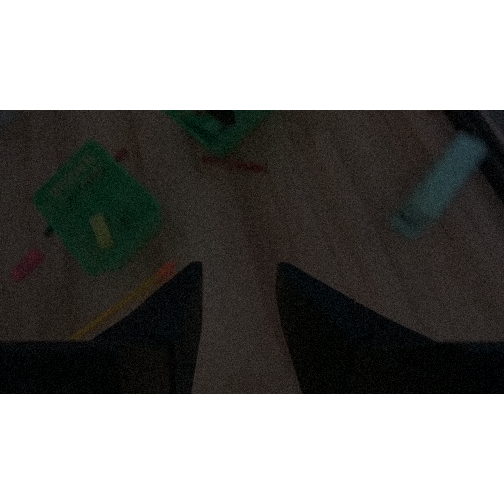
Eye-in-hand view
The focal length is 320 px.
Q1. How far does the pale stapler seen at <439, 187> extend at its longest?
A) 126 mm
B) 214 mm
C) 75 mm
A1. A

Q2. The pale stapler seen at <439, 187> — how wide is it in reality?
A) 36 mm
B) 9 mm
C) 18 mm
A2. A

